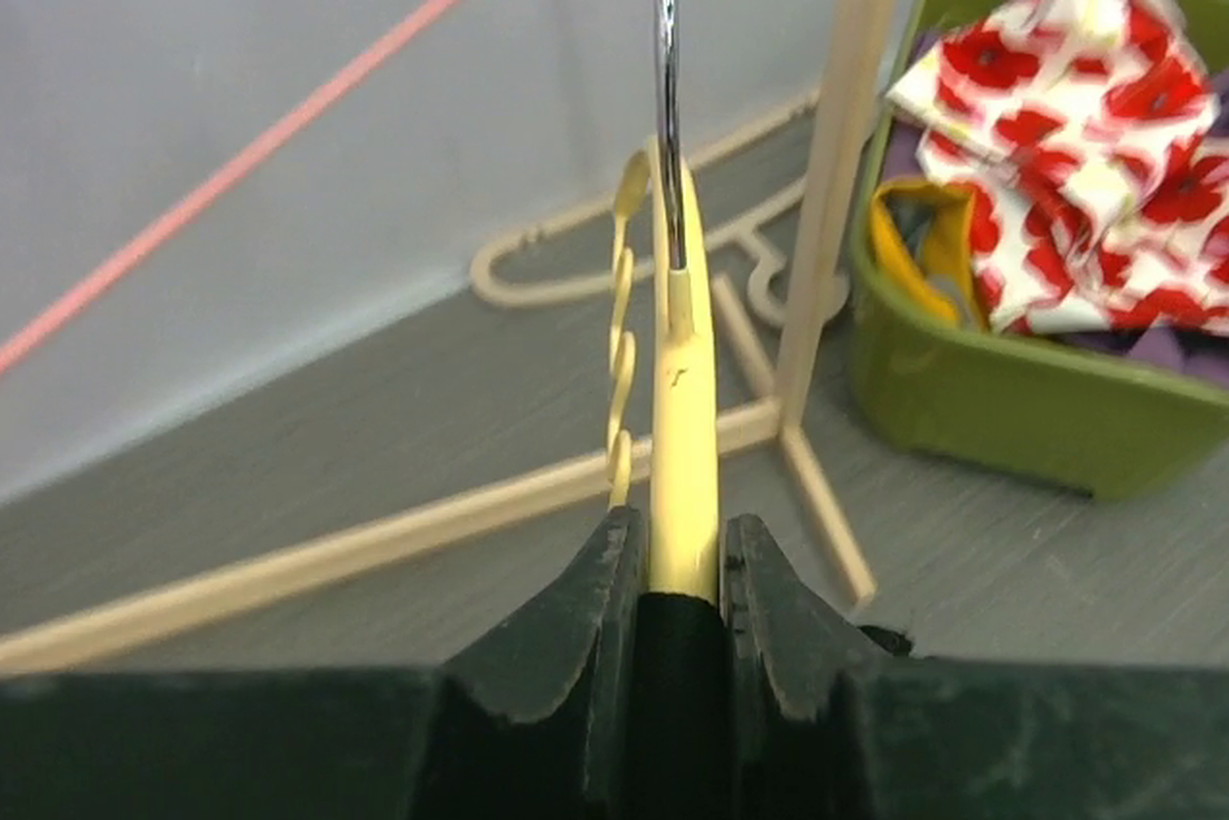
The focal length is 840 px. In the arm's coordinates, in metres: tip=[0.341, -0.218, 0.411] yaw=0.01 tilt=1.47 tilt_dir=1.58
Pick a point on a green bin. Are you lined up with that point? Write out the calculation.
Green bin: at (1087, 421)
Spot straight below the gripper: (678, 498)
Offset right in the image ≈ 0.235 m
Offset up in the image ≈ 0.196 m
Image right, in the arm's axes = (cos(yaw), sin(yaw)) = (cos(0.01), sin(0.01)) = (1.000, 0.010)
Image up, in the arm's axes = (-sin(yaw), cos(yaw)) = (-0.010, 1.000)
Move = offset right × image right + offset up × image up = 0.235 × (1.000, 0.010) + 0.196 × (-0.010, 1.000) = (0.233, 0.198) m
Target = tip + move = (0.341, -0.218) + (0.233, 0.198) = (0.574, -0.020) m
Distance to move = √(0.233² + 0.198²) = 0.306 m
Lined up (within 0.02 m)? 0.306 ≥ 0.02, so no
